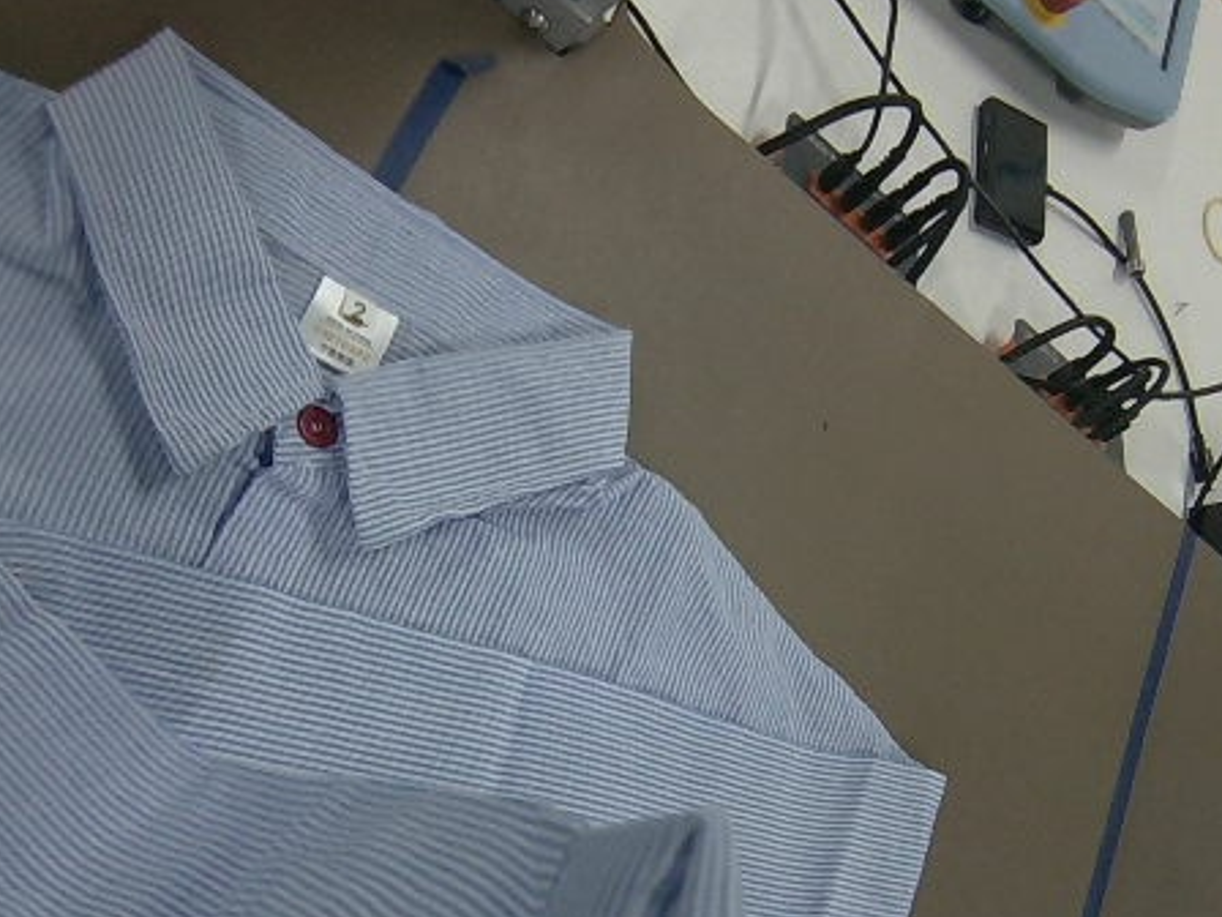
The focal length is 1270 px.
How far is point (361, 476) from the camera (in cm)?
36.7
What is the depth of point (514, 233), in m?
0.415
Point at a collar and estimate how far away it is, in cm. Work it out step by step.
Position in the image: (353, 383)
Endpoints: (75, 186), (535, 489)
Size in the image = sqrt((535 - 75)^2 + (489 - 186)^2) = 551 px
Physical size: about 15.3 cm
Distance from the camera = focal length * physical size / size in the image = 1270 * 15.3 / 551 = 35.3 cm
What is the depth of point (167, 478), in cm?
34.8
